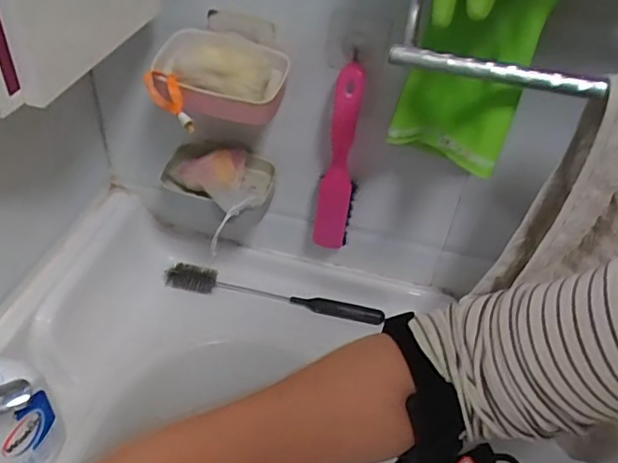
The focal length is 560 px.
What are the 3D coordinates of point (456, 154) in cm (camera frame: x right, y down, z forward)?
(13.3, -7.0, 50.4)

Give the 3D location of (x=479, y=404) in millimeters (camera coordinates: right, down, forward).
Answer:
(101, 102, 328)

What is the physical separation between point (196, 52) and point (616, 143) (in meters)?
0.37

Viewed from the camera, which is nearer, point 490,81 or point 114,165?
point 490,81

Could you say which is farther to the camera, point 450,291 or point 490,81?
point 450,291

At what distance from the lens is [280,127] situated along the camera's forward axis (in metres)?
0.62

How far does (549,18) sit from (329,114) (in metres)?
0.22

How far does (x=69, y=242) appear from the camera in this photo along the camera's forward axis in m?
0.67

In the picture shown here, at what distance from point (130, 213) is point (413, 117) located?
41.2cm

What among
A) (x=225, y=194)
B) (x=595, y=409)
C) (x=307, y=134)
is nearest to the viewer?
(x=595, y=409)

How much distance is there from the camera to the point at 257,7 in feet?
2.42

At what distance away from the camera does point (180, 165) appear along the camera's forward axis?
0.62 m

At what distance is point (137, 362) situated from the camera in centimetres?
65.0

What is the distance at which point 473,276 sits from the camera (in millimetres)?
723

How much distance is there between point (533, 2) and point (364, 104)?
19.5 cm

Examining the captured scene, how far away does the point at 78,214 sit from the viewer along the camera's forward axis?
691 mm

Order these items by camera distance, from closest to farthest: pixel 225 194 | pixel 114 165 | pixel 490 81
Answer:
pixel 490 81, pixel 225 194, pixel 114 165

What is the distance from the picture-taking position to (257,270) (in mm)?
746

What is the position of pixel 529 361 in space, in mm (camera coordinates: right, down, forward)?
(122, 72, 306)

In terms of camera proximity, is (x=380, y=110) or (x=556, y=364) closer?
(x=556, y=364)

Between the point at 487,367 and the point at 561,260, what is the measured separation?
0.24 meters

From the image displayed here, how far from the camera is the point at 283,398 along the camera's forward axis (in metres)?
0.33

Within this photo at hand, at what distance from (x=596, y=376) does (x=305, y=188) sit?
446mm
